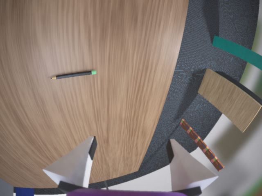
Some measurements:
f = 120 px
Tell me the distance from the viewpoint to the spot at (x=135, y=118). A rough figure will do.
Around 17 in.

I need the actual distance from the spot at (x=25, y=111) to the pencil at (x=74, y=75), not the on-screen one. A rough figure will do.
~8 in

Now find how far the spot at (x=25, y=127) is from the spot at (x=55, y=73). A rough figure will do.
Just about 9 in.

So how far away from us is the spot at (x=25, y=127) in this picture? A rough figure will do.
10 in.

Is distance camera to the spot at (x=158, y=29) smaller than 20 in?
Yep.

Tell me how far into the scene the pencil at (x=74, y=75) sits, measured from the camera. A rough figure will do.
It's roughly 10 in from the lens.

